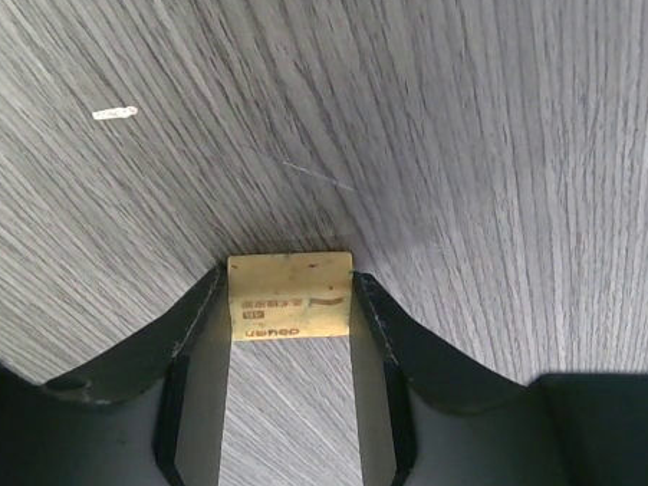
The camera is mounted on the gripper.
how far away is the surface at 229,148 from the camera in this shot
11.8 cm

Depth of the surface at 392,183 from the viewer?
13.2 cm

Which one is closer to the lens, the surface at 234,75 or the surface at 153,194, in this image?
the surface at 234,75

I need to know which of the surface at 436,134 and the surface at 151,470 is farther from the camera.
the surface at 436,134

Need depth of the surface at 611,38 from the camera.
10.9 cm

